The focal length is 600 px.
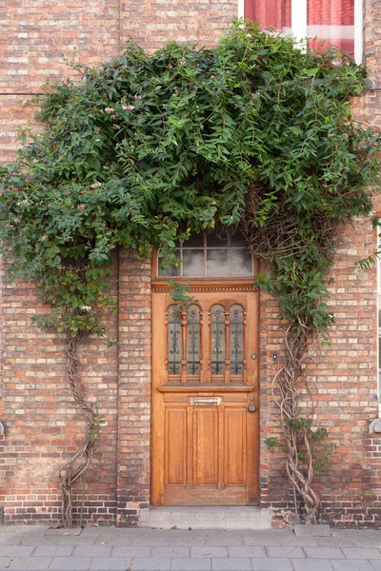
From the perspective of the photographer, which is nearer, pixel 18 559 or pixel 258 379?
pixel 18 559

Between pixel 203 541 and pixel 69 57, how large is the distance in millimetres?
5413

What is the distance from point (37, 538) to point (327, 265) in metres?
4.18

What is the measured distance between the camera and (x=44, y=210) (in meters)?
6.06

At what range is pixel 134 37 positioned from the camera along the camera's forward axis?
21.8 ft

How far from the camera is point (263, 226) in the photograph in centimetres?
645

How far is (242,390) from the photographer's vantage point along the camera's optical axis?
6.70m

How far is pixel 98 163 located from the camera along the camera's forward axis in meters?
6.09

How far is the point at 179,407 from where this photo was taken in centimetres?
675

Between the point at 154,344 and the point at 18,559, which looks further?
the point at 154,344

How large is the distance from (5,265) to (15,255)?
0.47m

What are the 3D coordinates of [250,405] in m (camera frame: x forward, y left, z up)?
(6.71, -0.68, -1.35)

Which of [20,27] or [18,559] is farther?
[20,27]

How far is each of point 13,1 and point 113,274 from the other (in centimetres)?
329

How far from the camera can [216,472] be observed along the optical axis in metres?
6.71

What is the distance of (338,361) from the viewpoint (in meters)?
6.58

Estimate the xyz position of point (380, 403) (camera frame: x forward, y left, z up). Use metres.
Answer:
(6.64, -2.11, -1.32)

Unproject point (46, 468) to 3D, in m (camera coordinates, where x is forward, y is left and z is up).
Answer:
(6.59, 1.59, -2.02)

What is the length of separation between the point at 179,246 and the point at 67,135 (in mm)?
1716

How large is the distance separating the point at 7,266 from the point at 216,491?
3.44m

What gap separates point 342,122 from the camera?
19.9 feet
